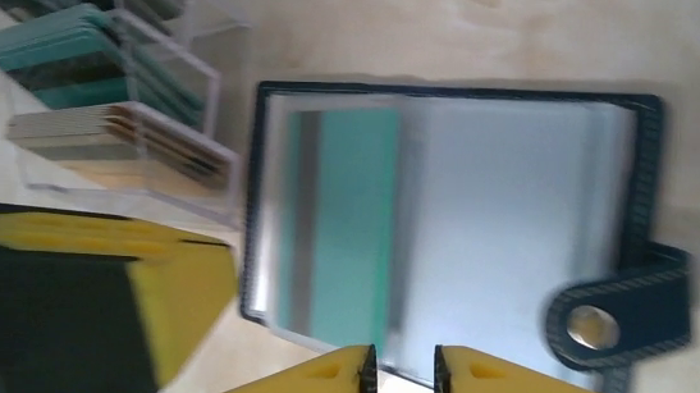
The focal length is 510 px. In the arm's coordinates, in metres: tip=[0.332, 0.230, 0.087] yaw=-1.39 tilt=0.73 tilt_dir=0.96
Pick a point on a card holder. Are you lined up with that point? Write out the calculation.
Card holder: at (617, 315)
Going straight down, the gripper lands at: (526, 305)
Offset right in the picture ~ 0.028 m
Offset up in the picture ~ 0.004 m
Picture right, in the arm's axes = (cos(yaw), sin(yaw)) = (cos(-1.39), sin(-1.39)) = (0.180, -0.984)
Picture up, in the arm's axes = (-sin(yaw), cos(yaw)) = (0.984, 0.180)
Move = offset right * picture right + offset up * picture up = 0.028 * (0.180, -0.984) + 0.004 * (0.984, 0.180) = (0.009, -0.027) m
Goal = tip + move = (0.332, 0.230) + (0.009, -0.027) = (0.341, 0.203) m
Distance to move = sqrt(0.009**2 + (-0.027)**2) = 0.028 m
Lined up (within 0.02 m)? 0.028 >= 0.02, so no
